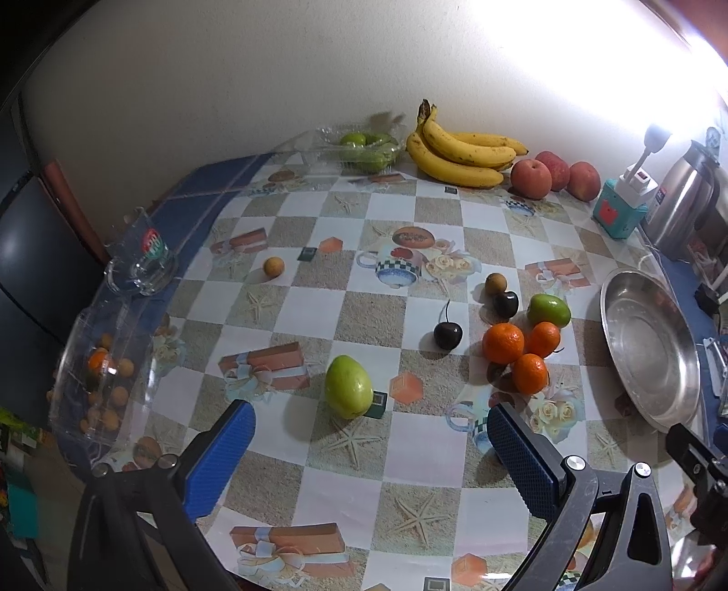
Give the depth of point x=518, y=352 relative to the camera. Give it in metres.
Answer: about 0.227 metres
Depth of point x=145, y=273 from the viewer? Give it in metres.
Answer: about 0.311 metres
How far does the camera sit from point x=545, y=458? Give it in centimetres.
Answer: about 6.7 centimetres
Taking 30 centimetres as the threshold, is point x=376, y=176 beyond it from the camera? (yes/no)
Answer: yes
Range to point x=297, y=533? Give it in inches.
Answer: about 7.0 inches
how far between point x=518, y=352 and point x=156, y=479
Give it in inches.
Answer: about 10.4 inches
